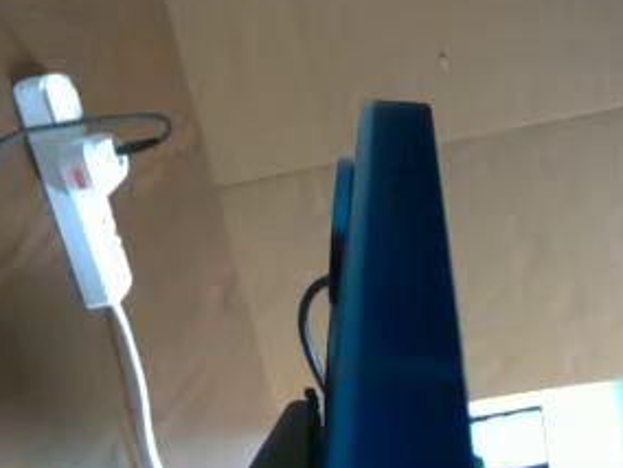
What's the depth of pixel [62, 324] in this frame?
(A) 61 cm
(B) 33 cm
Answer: (A)
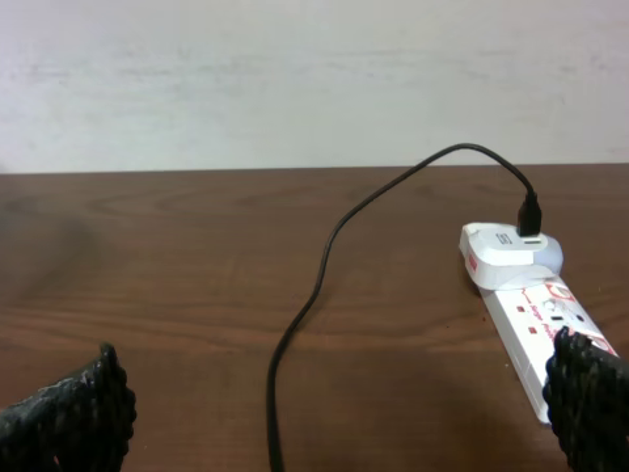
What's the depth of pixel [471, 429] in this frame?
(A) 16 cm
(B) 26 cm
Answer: (B)
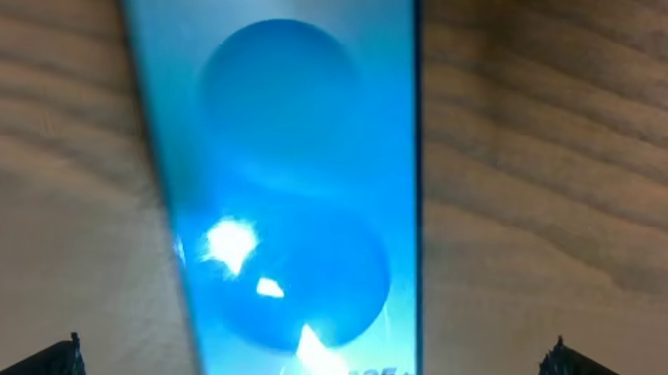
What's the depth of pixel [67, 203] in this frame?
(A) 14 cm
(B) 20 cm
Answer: (A)
